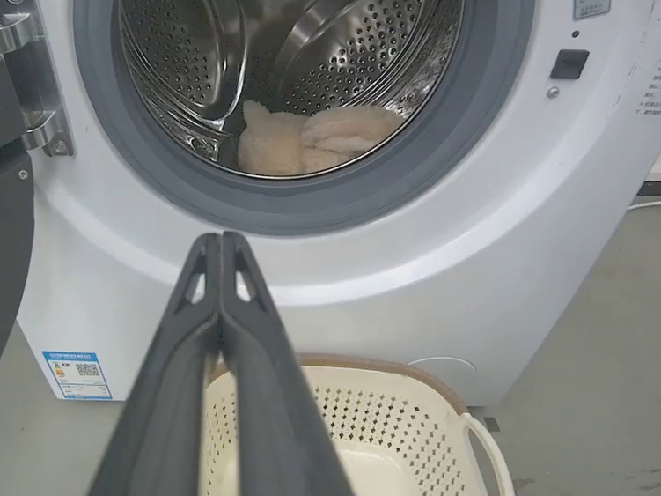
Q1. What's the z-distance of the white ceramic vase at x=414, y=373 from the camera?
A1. The camera can't see the white ceramic vase from here.

Q2. Which is nearer in depth, the surface at x=434, y=354 or the surface at x=59, y=108?
A2. It looks like the surface at x=59, y=108 is nearer.

Q3. From where this photo was taken, how far away is the plush at x=304, y=144?
A3. Estimated at 20.7 in.

Q4. distance from camera to the surface at x=562, y=254?
A4. I'd say 18.3 in.

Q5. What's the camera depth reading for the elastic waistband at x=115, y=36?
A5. I can't find the elastic waistband in this picture.

